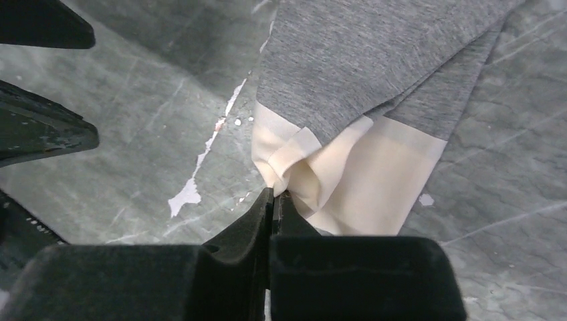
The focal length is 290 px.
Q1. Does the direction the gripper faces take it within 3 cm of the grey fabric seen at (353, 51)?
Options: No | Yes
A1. No

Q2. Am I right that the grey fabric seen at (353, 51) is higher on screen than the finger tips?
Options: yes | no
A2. yes

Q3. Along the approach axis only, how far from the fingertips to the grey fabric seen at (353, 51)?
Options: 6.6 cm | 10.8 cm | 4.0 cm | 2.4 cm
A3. 4.0 cm

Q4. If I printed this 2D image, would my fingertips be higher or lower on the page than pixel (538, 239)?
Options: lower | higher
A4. higher

